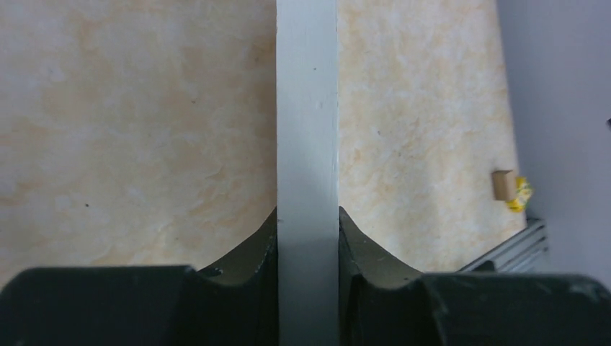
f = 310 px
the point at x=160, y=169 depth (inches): 14.2
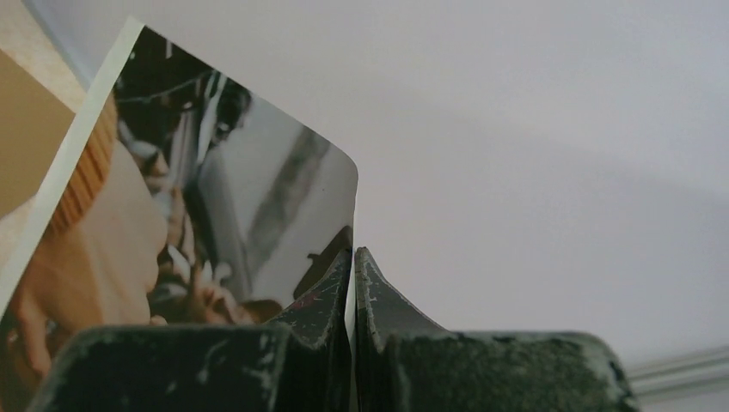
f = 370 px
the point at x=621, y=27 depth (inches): 16.7
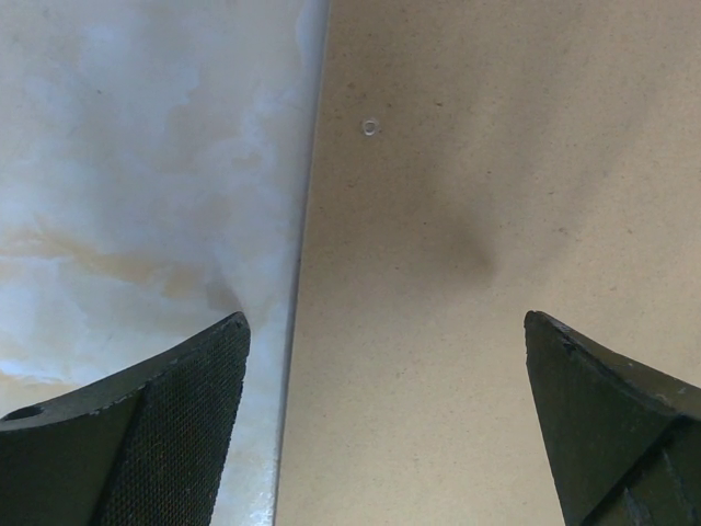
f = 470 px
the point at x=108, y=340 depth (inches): 5.9
